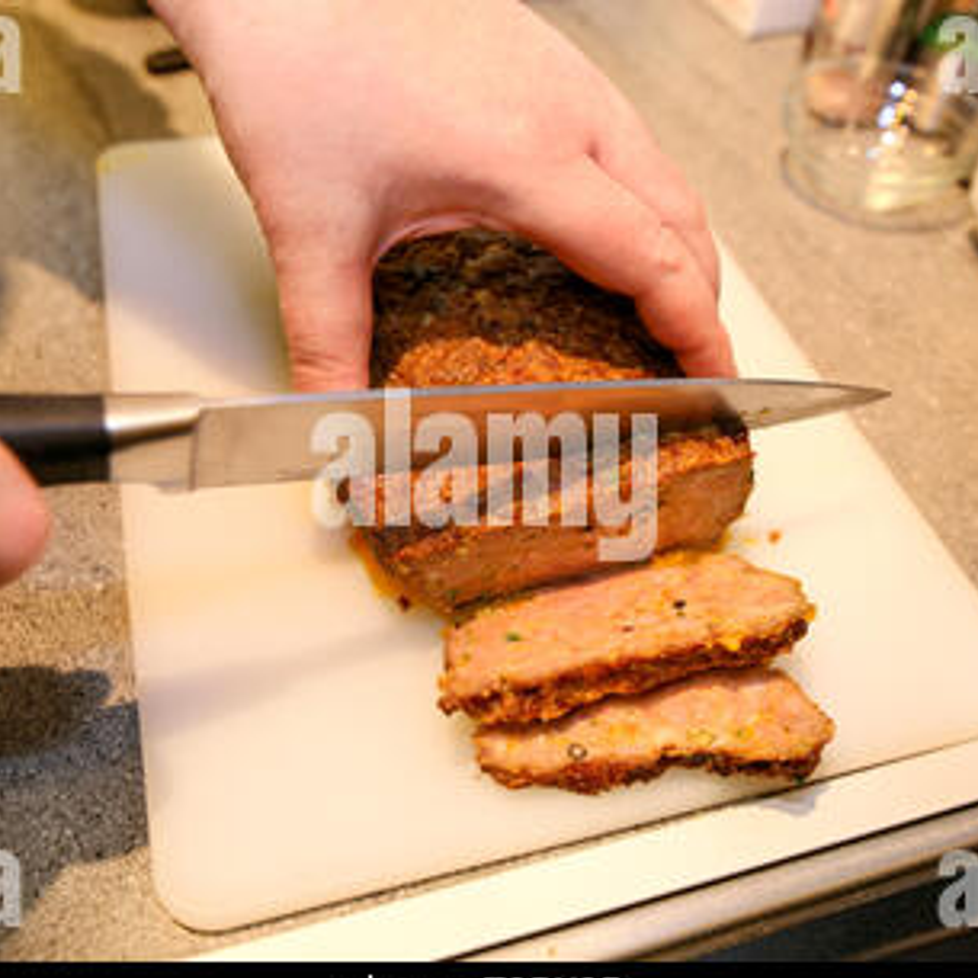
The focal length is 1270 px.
### Let me know the depth of the sliced meat at [559, 546]. A rough figure will do.
15 in

### Which is closer: the roasted meat loaf at [517, 347], the clear glass container at [880, 142]?
the roasted meat loaf

### is the white cutting board at [357, 671] closer than 20 in to the camera
Answer yes or no.
yes

### the depth at the chef knife at [383, 418]? A rough figure will do.
14 in

### Looking at this photo, what's the depth of the surface at [553, 726]? A rough figure will do.
15 in

